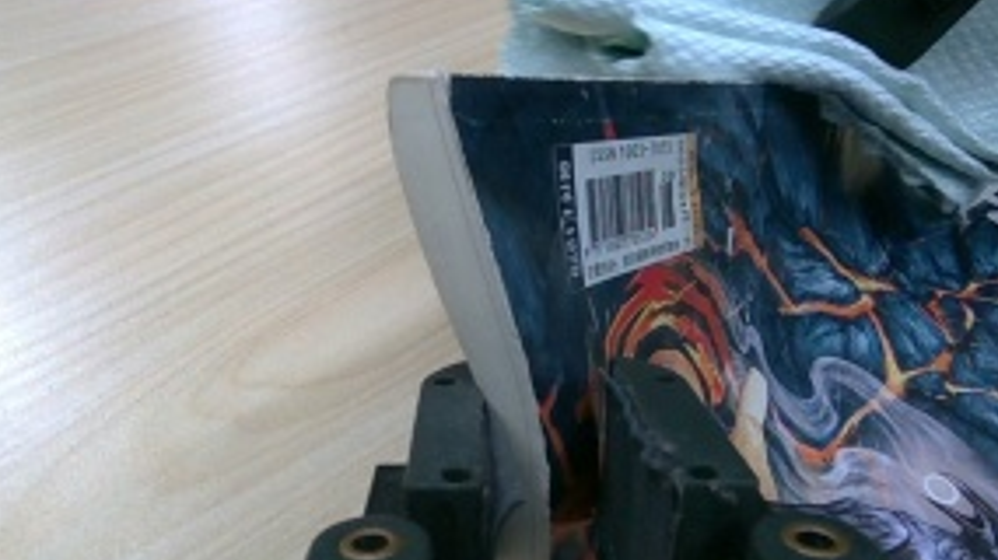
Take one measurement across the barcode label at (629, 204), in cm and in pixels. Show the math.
Physical size ≈ 1.8 cm
Endpoints: (624, 143), (635, 268)
Apparent size = √((635 - 624)² + (268 - 143)²) = 125 px
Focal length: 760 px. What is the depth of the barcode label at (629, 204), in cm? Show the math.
Distance = focal length · physical size / apparent size = 760 · 1.8 / 125 = 10.9 cm
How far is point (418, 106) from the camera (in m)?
0.078
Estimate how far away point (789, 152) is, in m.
0.181
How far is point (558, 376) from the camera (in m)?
0.092
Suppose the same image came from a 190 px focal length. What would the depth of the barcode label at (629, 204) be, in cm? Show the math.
Distance = focal length · physical size / apparent size = 190 · 1.8 / 125 = 2.7 cm
